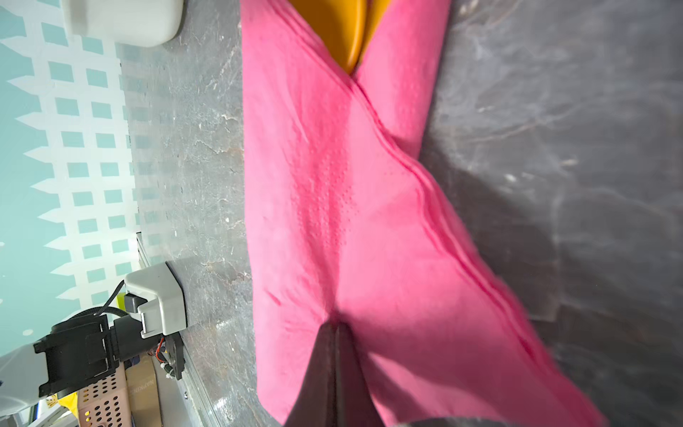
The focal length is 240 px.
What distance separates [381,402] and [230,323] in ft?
0.511

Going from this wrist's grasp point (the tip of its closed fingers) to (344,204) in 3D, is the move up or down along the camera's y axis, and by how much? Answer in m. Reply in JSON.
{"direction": "up", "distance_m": 0.050}

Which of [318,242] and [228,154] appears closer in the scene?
[318,242]

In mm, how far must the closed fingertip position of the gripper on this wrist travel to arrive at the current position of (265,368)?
44

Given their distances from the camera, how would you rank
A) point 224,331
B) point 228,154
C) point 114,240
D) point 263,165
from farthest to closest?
point 114,240
point 224,331
point 228,154
point 263,165

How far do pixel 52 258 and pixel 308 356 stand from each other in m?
0.740

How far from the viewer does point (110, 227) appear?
576 millimetres

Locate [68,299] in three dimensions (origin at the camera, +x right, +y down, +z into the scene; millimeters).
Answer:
(-622, 207, 554)

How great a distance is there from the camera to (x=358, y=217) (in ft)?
0.246

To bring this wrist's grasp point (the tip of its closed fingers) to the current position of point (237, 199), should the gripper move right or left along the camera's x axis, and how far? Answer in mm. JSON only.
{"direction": "left", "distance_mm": 63}

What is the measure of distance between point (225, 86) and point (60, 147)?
607 millimetres

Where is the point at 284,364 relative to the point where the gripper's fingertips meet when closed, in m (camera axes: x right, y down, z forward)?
(-0.022, 0.017, 0.013)

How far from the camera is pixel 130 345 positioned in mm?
339

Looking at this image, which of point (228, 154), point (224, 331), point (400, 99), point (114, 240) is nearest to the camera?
point (400, 99)

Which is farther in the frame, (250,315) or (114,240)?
(114,240)

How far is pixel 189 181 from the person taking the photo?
0.229 m

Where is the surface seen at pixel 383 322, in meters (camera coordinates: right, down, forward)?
(0.015, 0.034, 0.072)

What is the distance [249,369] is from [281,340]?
10.3cm

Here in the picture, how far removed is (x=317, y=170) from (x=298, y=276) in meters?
0.039

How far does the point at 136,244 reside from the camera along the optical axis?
2.038 ft

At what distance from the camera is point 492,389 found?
0.054 m

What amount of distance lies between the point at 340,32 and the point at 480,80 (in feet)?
0.125

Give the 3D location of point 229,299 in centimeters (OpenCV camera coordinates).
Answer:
(-8.3, 7.0, 18.7)

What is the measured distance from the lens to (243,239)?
0.156 meters

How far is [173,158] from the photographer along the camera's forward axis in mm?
259

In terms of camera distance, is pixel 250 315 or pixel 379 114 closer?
pixel 379 114

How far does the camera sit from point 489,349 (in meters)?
0.053
